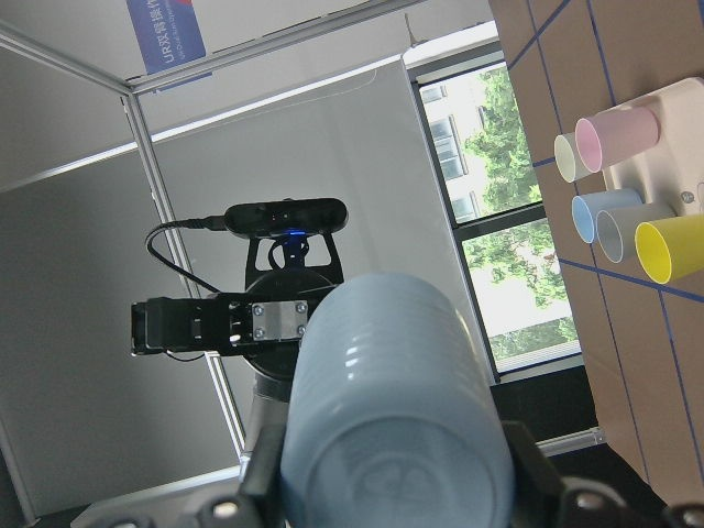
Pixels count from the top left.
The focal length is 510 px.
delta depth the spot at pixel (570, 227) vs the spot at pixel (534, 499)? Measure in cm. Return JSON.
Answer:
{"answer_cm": 98.9}
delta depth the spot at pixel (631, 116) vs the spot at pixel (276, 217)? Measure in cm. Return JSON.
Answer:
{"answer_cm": 31.1}
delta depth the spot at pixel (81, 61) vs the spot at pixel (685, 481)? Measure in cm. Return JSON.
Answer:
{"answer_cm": 17.1}
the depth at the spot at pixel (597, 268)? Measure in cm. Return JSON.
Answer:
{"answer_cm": 102.4}
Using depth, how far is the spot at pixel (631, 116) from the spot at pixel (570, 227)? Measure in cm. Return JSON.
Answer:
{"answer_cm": 47.3}
